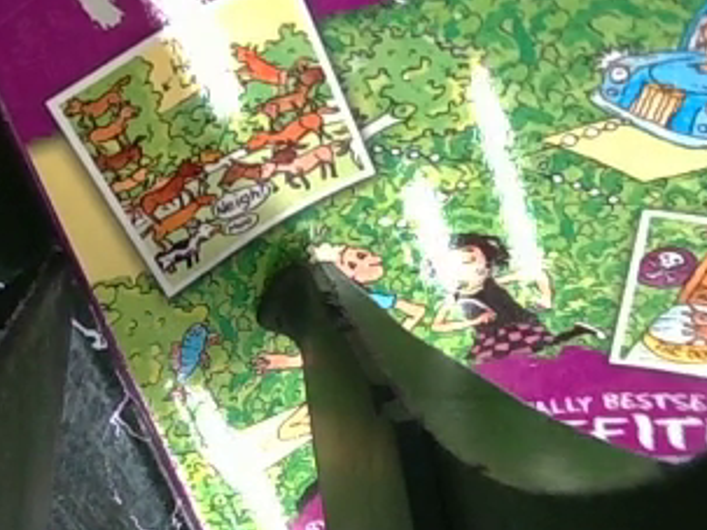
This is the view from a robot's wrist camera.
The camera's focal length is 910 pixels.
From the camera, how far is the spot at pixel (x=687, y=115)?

Roughly 137mm.

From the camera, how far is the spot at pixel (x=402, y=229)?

Roughly 145mm.

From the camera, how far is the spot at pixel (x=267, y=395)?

Roughly 162mm.

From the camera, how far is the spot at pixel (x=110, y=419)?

Roughly 173mm.

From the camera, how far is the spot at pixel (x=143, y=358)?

Roughly 151mm.

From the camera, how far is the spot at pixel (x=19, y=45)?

Roughly 114mm.

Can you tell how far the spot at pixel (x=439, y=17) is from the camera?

Roughly 124mm.

